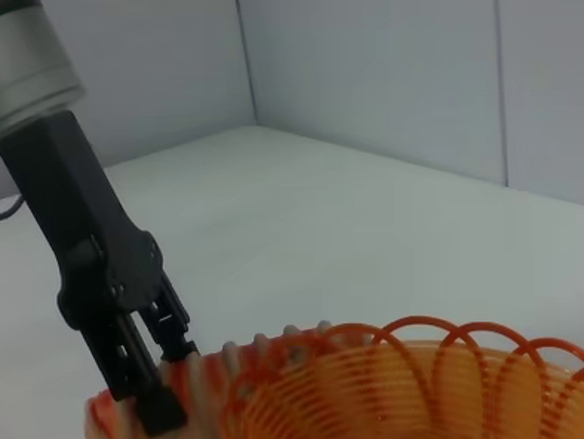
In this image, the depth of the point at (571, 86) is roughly sixty-two centimetres.
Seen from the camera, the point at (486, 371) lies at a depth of thirty-nine centimetres.
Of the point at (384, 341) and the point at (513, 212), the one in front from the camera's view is the point at (384, 341).
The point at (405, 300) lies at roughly fifty-six centimetres from the camera.
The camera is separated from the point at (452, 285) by fifty-seven centimetres.
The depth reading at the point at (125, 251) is thirty-eight centimetres.
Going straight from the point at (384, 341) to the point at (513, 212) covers twenty-eight centimetres.
